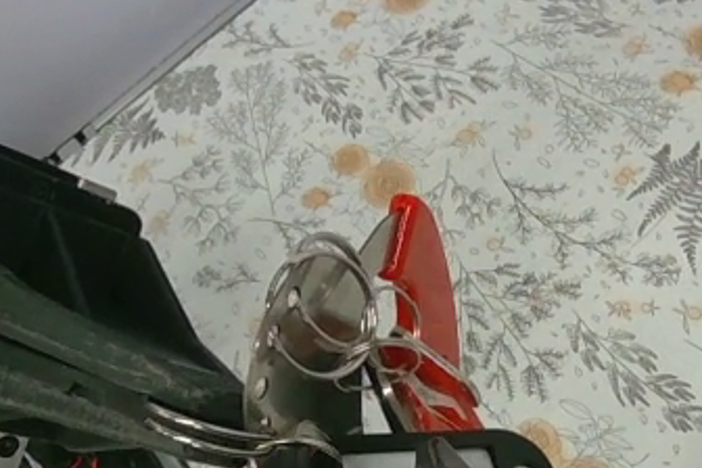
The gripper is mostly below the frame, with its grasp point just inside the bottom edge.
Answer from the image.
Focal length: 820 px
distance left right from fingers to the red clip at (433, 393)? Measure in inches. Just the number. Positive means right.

0.6

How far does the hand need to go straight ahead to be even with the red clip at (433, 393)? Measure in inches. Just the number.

0.9

